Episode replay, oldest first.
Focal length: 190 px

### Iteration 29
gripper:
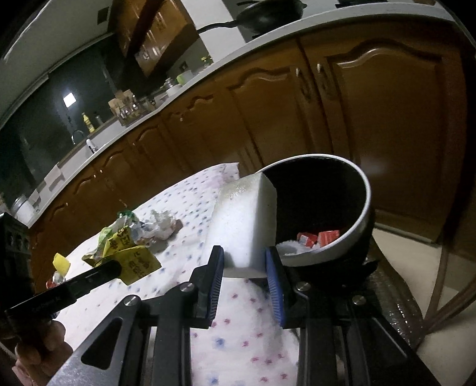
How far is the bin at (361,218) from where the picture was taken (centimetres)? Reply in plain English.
Approximately 16 cm.

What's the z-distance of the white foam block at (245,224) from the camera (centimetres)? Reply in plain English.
It's about 13 cm away.

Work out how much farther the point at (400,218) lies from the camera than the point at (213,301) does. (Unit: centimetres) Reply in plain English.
41 cm behind.

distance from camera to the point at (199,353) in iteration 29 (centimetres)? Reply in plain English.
14 cm.

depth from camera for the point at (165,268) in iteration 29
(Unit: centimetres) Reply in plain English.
I'd say 26 cm.


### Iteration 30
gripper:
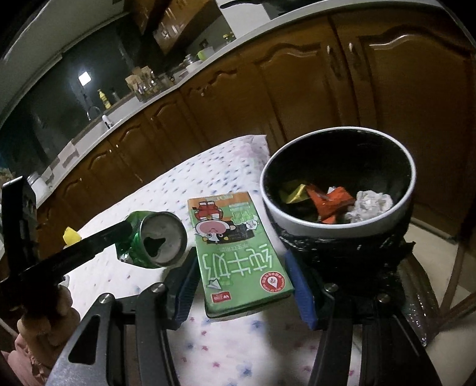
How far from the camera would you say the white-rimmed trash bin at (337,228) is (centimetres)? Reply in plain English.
Approximately 14 cm.

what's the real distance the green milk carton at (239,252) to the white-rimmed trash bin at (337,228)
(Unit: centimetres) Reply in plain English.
I get 9 cm.

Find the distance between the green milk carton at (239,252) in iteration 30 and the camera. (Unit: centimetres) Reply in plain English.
11 cm, roughly.

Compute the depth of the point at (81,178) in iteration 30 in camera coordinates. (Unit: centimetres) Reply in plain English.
About 114 cm from the camera.

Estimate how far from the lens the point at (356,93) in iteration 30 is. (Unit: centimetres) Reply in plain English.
42 cm, roughly.

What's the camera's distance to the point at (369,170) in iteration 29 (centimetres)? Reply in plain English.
Estimated at 50 cm.

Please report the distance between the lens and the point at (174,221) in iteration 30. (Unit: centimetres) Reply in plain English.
It's about 19 cm away.

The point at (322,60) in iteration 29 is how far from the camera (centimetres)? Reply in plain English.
I'd estimate 38 cm.

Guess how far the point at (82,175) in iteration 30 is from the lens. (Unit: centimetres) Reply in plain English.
114 cm, roughly.

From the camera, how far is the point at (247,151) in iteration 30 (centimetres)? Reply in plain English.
Maybe 39 cm.

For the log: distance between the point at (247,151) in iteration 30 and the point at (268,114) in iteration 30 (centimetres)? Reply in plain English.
Best guess: 52 cm.

